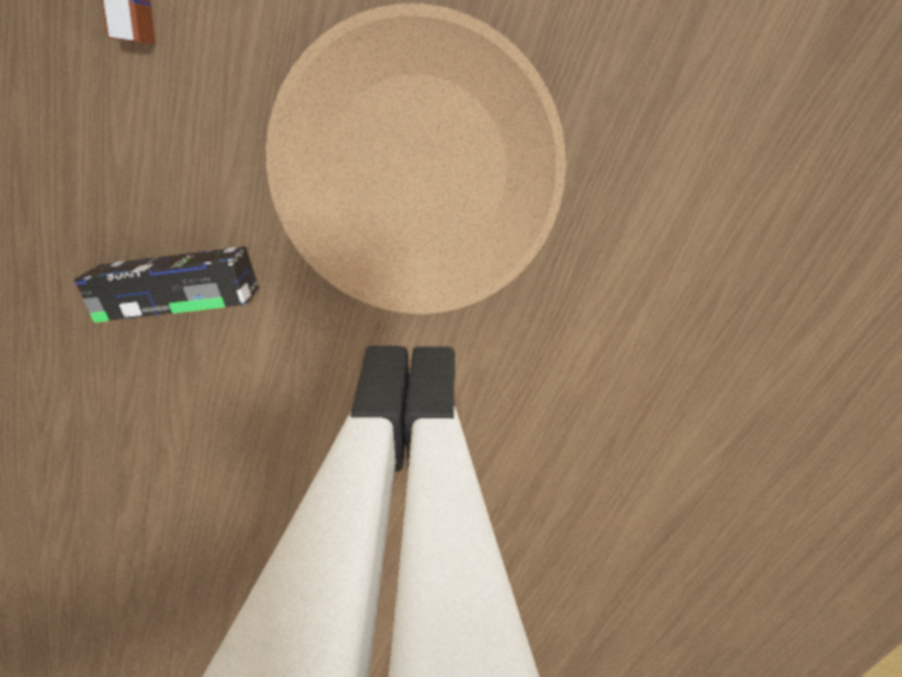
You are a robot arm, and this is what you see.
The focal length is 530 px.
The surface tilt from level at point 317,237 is 31 deg.
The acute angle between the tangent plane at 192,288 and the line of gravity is 90 deg.
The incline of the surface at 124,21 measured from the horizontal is 0 deg.
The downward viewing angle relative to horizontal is 63 deg.
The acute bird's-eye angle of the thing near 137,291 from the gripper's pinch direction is 8 deg.
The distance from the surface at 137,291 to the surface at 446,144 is 7.3 in.
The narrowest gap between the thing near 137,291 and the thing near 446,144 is 1.3 in.
